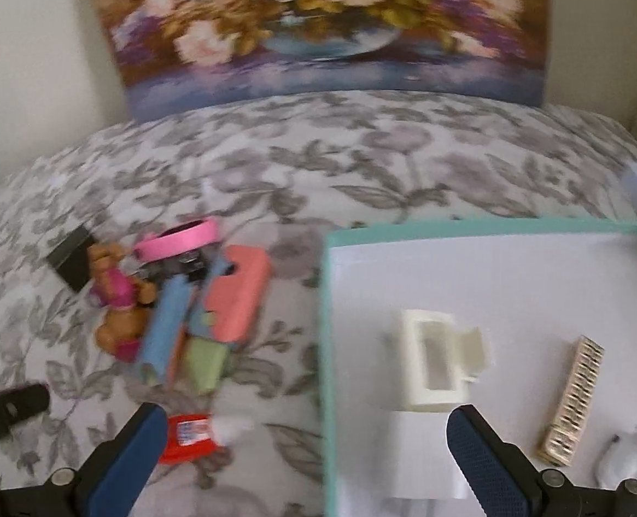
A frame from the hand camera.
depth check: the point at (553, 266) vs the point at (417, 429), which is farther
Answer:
the point at (553, 266)
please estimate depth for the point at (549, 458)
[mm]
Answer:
123 mm from the camera.
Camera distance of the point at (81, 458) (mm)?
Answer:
Roughly 161 mm.
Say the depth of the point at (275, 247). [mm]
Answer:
Around 247 mm.
